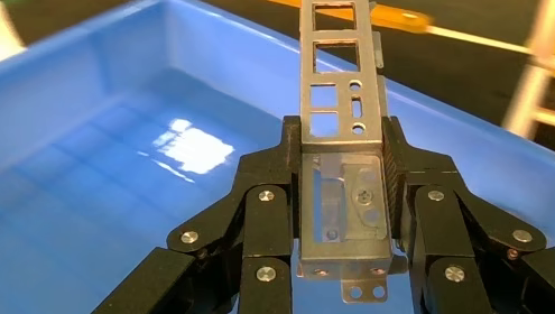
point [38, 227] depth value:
312 millimeters
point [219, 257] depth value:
111 millimeters
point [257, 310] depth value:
90 millimeters
